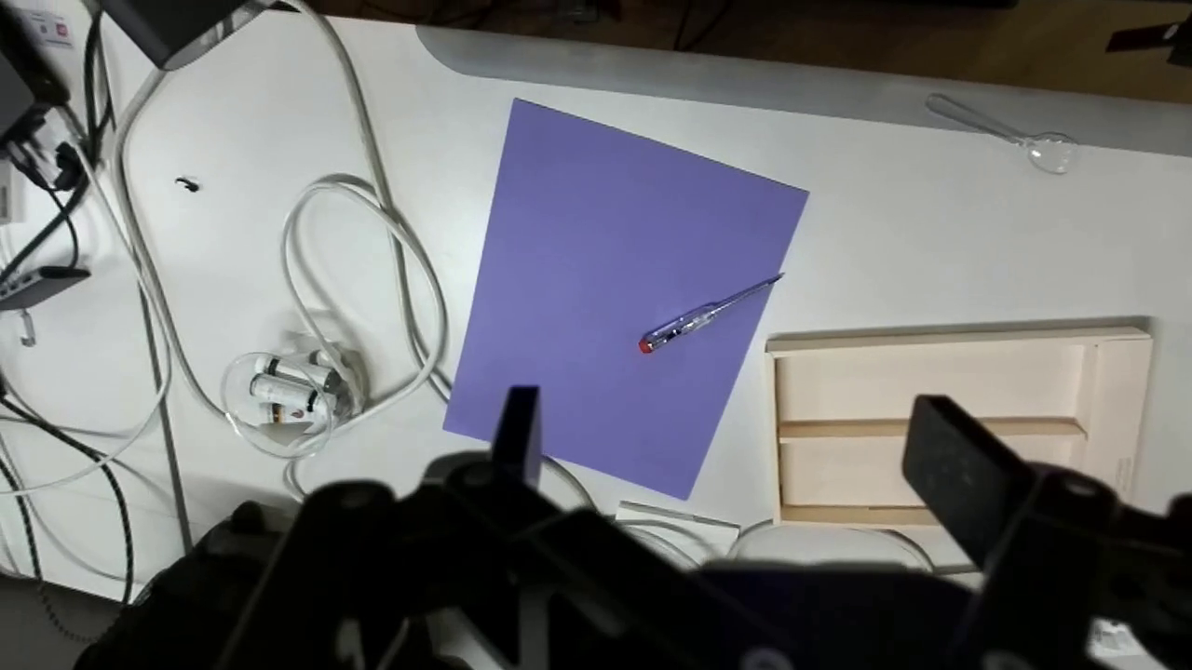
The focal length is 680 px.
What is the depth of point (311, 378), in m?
0.69
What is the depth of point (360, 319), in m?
0.69
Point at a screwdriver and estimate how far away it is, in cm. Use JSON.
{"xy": [691, 322], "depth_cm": 61.6}
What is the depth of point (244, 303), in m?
0.71
